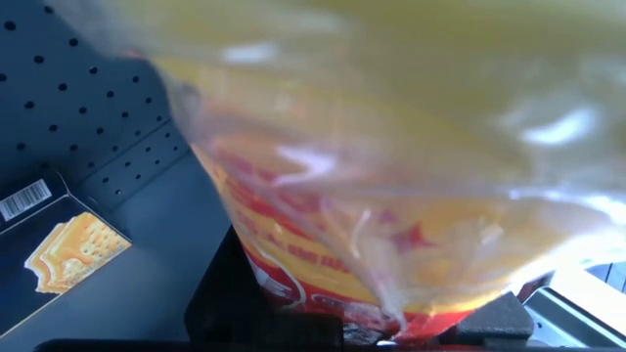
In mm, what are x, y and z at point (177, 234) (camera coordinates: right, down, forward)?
(-152, 61, 362)

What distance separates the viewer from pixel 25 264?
0.265m

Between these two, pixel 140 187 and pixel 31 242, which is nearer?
pixel 31 242

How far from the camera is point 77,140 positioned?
28.8 centimetres

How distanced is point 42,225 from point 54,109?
94 millimetres

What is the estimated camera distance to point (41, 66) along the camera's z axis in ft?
0.773

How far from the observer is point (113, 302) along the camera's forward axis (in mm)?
317

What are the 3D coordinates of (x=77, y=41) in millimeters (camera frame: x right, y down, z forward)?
(-179, -106, 244)

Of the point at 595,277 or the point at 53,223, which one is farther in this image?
the point at 595,277

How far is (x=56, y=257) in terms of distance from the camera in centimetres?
28.3

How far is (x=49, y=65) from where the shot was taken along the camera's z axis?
0.783 feet

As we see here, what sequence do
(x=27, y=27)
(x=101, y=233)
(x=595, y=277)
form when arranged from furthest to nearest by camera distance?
1. (x=595, y=277)
2. (x=101, y=233)
3. (x=27, y=27)

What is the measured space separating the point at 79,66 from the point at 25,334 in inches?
9.88

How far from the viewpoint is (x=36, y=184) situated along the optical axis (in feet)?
0.828

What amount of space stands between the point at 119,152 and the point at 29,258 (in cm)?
11.9

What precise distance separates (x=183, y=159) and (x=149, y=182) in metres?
0.048

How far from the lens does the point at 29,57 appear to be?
8.95 inches

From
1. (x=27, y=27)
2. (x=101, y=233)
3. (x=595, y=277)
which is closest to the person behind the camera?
(x=27, y=27)

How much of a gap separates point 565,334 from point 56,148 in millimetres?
620

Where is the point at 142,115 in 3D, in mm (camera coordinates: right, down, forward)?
(-171, -65, 323)

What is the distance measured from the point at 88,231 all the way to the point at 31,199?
0.187 feet

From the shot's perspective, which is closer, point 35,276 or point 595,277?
point 35,276

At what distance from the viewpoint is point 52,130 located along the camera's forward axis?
0.882ft
